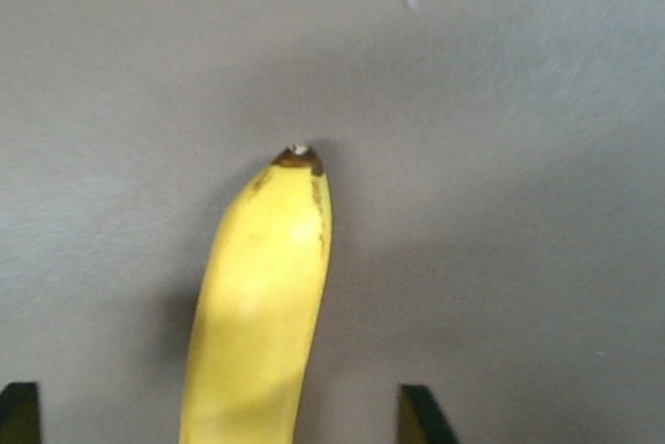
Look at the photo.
What advance is still needed to bring the fingertips level with the banana @ (256,340)?
Answer:
1.1 centimeters.
Find the gripper displacement, left-right and up-down in the camera view, that aligns it with the banana @ (256,340).
Answer:
Right by 1.0 centimeters, then up by 1.8 centimeters.
